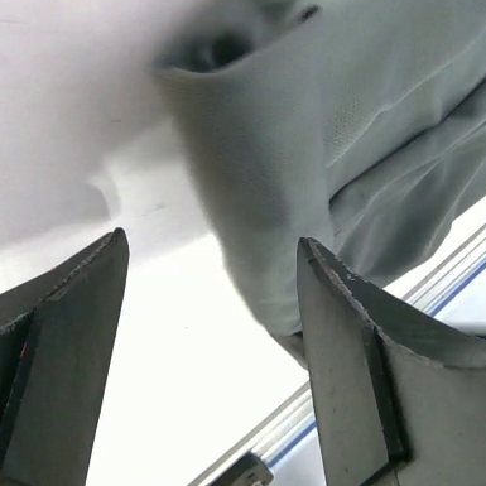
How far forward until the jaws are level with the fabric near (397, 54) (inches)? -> 3.3
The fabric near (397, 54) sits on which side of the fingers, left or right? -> right
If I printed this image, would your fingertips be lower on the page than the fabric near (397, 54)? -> yes
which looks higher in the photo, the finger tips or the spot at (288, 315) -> the finger tips
